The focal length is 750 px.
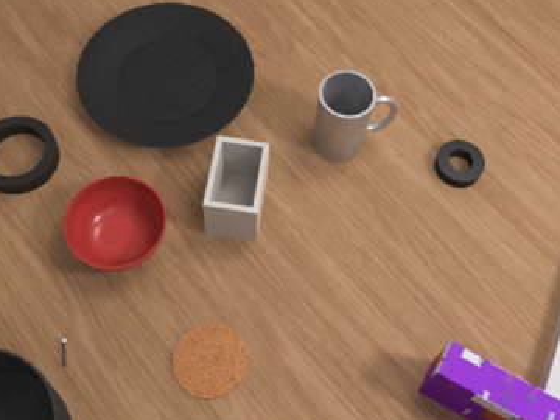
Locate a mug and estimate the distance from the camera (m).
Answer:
(346, 131), 0.918 m

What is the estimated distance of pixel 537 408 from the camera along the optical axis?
2.541 feet

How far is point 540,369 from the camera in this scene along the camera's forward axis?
887 millimetres

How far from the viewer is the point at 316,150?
0.990 m

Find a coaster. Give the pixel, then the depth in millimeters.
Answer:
(210,361), 867 millimeters

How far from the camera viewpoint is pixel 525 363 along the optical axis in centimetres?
88.9

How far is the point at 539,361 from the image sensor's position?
2.921 feet

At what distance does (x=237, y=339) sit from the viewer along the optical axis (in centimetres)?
87.9
